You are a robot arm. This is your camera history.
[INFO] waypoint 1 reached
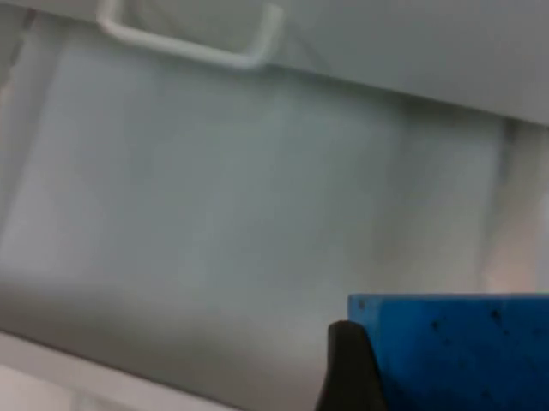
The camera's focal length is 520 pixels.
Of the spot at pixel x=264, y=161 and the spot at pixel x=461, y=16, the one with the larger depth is the spot at pixel x=264, y=161.
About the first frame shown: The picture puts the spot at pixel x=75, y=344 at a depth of 30 centimetres.
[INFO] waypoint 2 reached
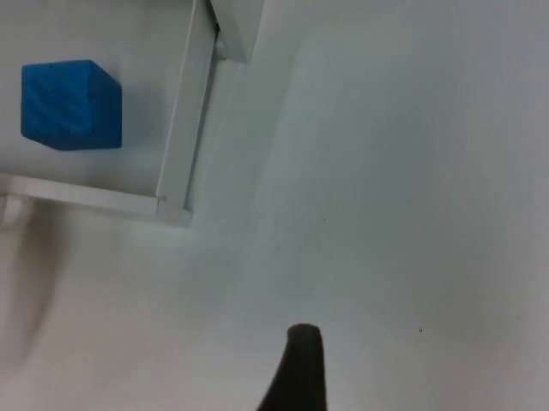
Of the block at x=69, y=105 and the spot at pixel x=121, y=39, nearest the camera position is the block at x=69, y=105.
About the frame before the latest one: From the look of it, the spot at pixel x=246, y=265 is 31 centimetres from the camera.
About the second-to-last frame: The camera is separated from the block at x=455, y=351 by 10 centimetres.
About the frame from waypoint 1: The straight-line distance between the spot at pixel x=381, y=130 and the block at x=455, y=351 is 24 centimetres.
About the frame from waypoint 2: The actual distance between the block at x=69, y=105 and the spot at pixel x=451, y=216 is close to 27 centimetres.
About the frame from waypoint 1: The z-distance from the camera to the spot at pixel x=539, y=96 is 21 centimetres.
